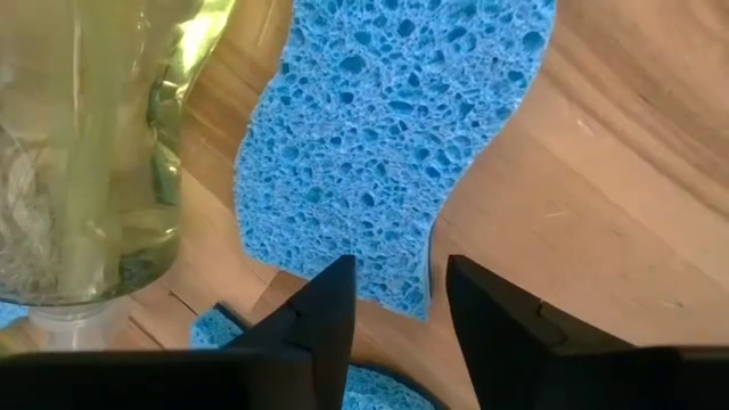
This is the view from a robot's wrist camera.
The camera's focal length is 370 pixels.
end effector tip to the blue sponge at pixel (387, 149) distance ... 1.4 in
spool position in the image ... Spool not found
